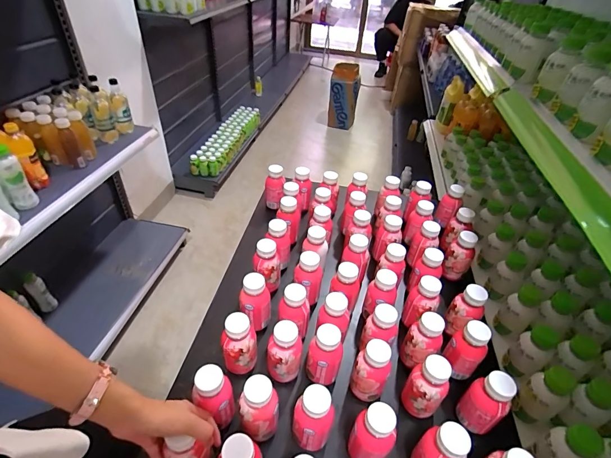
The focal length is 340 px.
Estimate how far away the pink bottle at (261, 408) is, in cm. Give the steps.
Opposite edges: (259, 373), (259, 442)
Actual span ~ 10.1 cm
Span in pixels = 442 - 373 = 69 px
Distance = focal length * actual span / span in pixels = 340 * 10.1 / 69 = 49.8 cm
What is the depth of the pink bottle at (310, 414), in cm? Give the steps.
Opposite edges: (323, 385), (302, 449)
Actual span ~ 9.8 cm
Span in pixels = sqrt((323 - 302)**2 + (449 - 385)**2) = 67 px
Distance = focal length * actual span / span in pixels = 340 * 9.8 / 67 = 49.7 cm
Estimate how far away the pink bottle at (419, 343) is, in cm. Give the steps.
Opposite edges: (401, 361), (444, 320)
Actual span ~ 10.9 cm
Span in pixels = sqrt((444 - 401)**2 + (361 - 320)**2) = 59 px
Distance = focal length * actual span / span in pixels = 340 * 10.9 / 59 = 62.8 cm
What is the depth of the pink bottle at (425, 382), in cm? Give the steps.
Opposite edges: (443, 356), (412, 416)
Actual span ~ 10.9 cm
Span in pixels = sqrt((443 - 412)**2 + (416 - 356)**2) = 68 px
Distance = focal length * actual span / span in pixels = 340 * 10.9 / 68 = 54.5 cm
